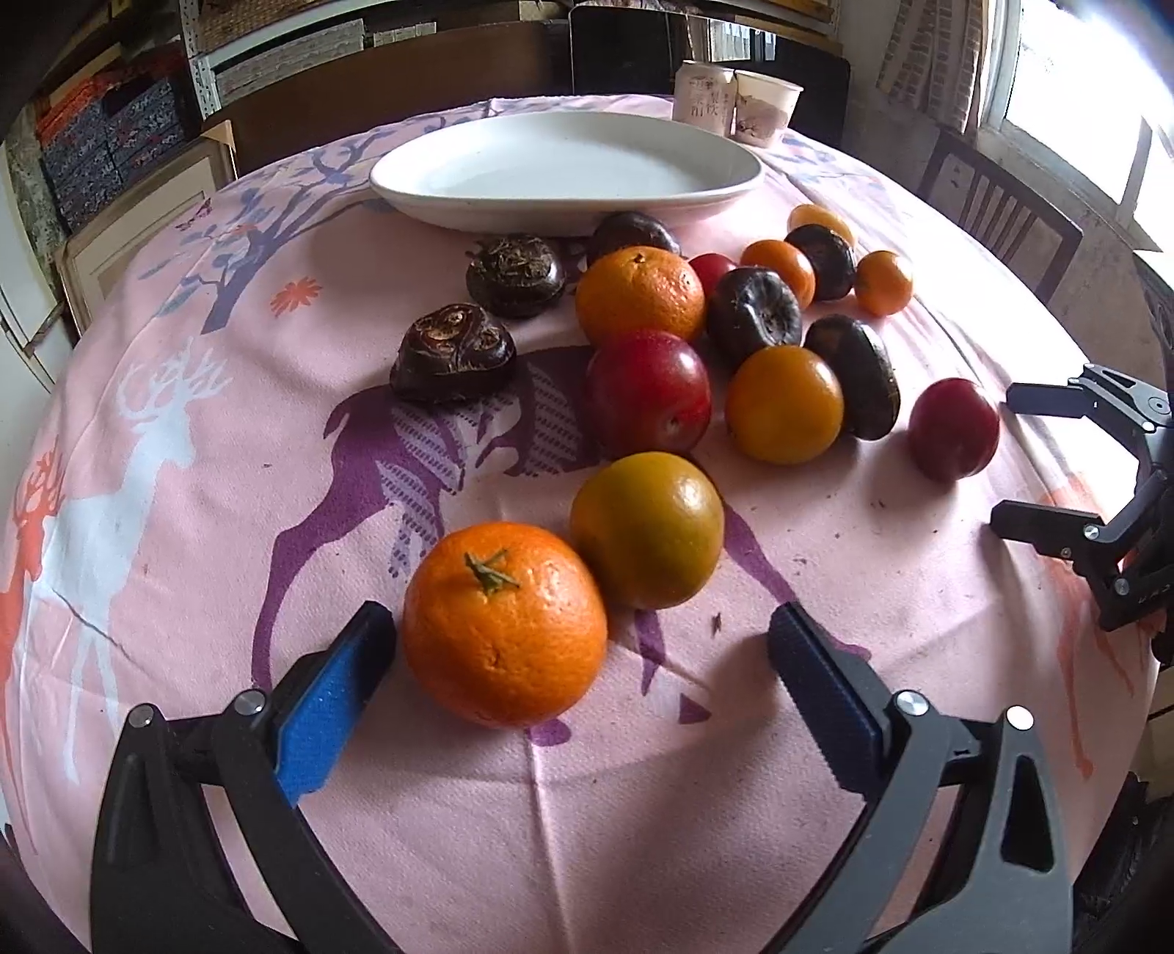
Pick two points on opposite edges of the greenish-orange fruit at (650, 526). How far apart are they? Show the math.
Real span ≈ 3.6 cm
Edge pixels: (608, 464), (696, 594)
Span in the image = √((696 − 608)² + (594 − 464)²) = 157 px
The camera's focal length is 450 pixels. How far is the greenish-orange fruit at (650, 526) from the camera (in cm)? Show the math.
Distance = focal length × real span ÷ span in the image = 450 × 3.6 ÷ 157 = 10.3 cm
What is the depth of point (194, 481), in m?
0.134
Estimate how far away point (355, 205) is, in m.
0.255
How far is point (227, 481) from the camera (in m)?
0.135
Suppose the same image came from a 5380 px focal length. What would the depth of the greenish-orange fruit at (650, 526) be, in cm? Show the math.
Distance = focal length × real span ÷ span in the image = 5380 × 3.6 ÷ 157 = 123.4 cm
